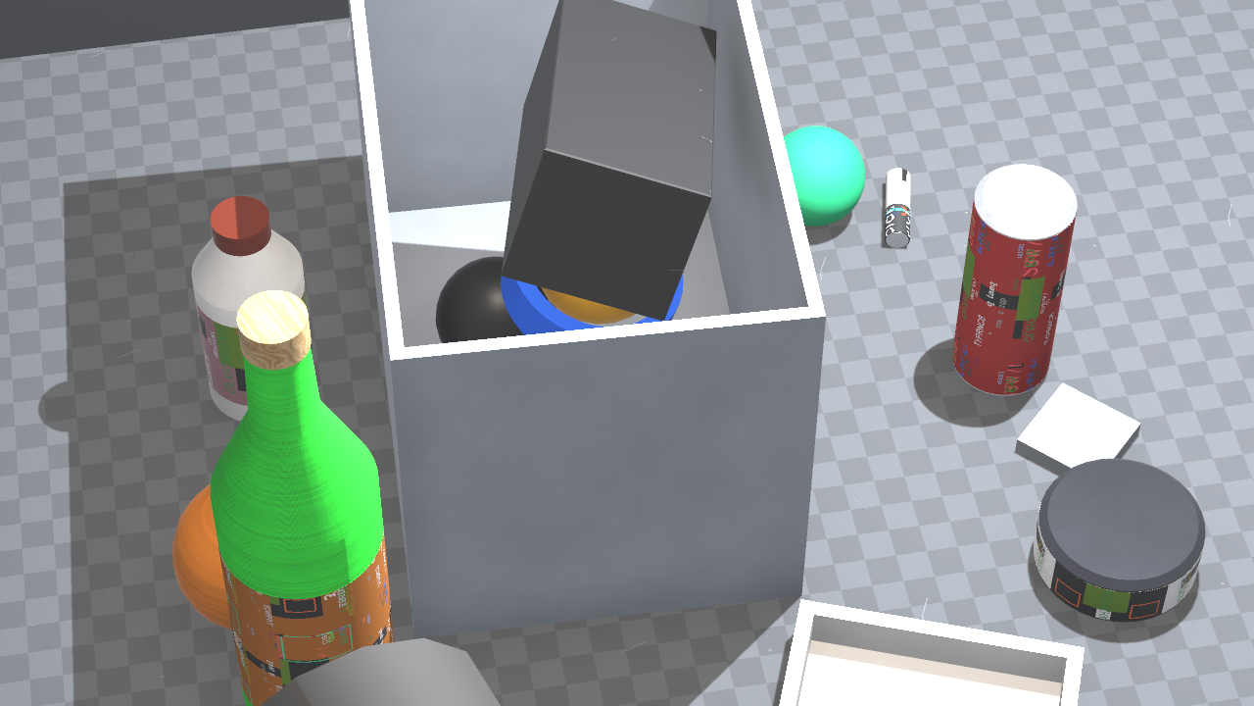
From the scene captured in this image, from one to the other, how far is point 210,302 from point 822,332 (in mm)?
347

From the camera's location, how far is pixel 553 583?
1.49 metres

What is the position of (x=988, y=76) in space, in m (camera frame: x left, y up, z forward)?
(-0.216, 0.165, 1.770)

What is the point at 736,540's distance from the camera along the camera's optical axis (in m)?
1.48

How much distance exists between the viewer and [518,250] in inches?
55.95

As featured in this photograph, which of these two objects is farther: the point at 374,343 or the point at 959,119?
the point at 959,119

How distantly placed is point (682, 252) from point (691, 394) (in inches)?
2.94

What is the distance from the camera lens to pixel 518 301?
1547 mm

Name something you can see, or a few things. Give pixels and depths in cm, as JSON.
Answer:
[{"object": "box", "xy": [613, 156], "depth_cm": 140.1}, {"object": "bottle", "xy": [295, 513], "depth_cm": 130.2}]

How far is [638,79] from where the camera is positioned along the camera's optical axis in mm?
1467

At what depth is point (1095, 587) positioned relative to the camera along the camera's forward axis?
149.3cm

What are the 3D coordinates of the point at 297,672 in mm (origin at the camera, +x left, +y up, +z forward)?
(154, -149, 1383)

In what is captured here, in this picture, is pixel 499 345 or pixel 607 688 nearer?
pixel 499 345

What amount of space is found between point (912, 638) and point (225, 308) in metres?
0.39

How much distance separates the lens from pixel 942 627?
148.1cm

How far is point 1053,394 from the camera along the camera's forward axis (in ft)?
5.25

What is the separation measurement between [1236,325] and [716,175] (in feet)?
0.99

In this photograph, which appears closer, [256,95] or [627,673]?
[627,673]
